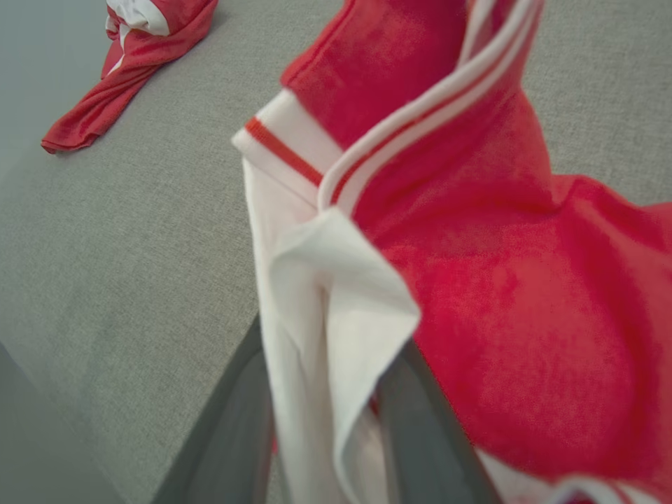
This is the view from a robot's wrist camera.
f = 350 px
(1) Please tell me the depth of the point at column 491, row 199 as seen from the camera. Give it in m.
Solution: roughly 0.129 metres
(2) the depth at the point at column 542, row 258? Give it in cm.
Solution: roughly 13.5 centimetres
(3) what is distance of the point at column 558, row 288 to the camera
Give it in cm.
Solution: roughly 13.0 centimetres
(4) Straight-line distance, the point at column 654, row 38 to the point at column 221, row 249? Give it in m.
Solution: roughly 0.257 metres
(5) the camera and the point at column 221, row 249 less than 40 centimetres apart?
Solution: yes
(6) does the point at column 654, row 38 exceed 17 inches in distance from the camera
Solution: no
